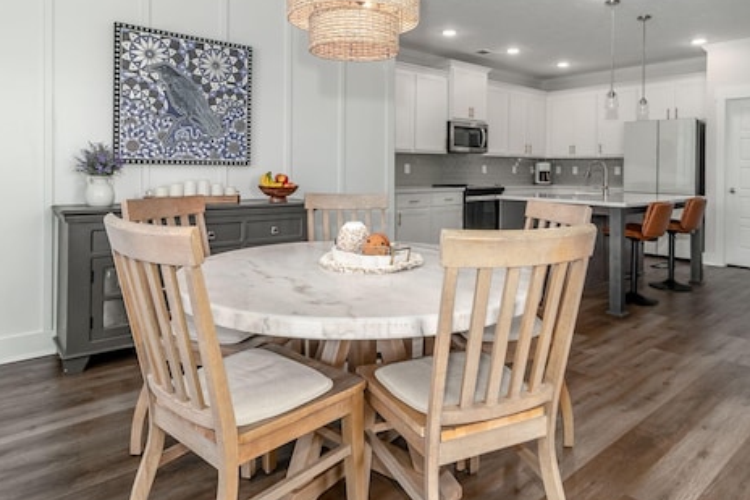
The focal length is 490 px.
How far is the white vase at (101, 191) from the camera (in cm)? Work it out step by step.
Opposite edges: (99, 175), (99, 206)
Physical size ≈ 17.7 cm
Size in the image = 206 − 175 = 31 px
Distance = focal length × physical size ÷ size in the image = 490 × 17.7 ÷ 31 = 279.8 cm
